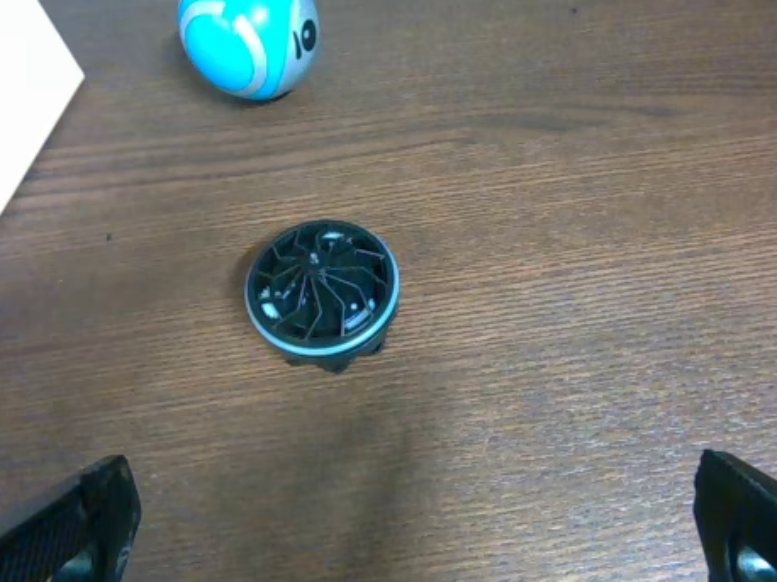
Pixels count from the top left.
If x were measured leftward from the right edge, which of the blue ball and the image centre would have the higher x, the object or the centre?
The object
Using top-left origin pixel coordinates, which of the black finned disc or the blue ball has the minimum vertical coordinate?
The blue ball
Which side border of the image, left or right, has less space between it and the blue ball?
Left
